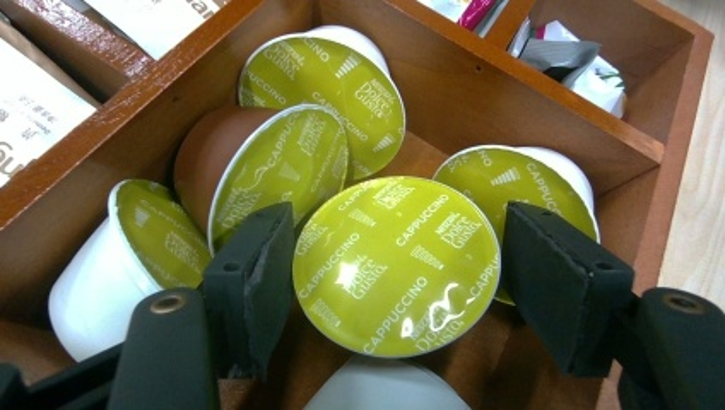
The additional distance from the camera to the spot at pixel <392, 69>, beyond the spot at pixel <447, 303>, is 53 mm.
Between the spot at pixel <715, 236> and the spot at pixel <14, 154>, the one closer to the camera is the spot at pixel <14, 154>.
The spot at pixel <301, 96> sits 111 mm from the camera.
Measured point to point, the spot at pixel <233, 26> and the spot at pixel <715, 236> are 208 mm apart.
